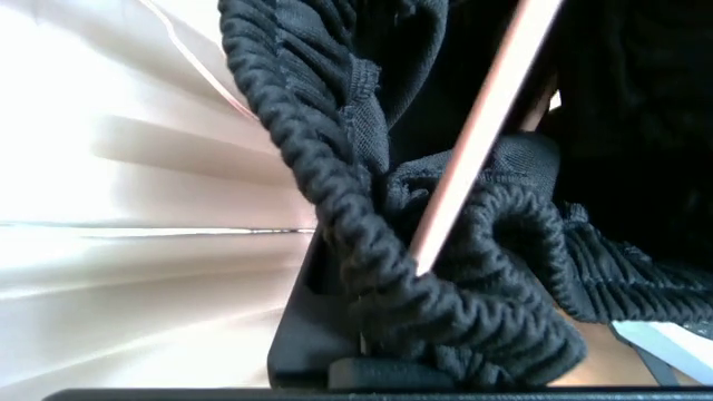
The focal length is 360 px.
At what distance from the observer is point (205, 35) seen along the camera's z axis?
0.725 metres
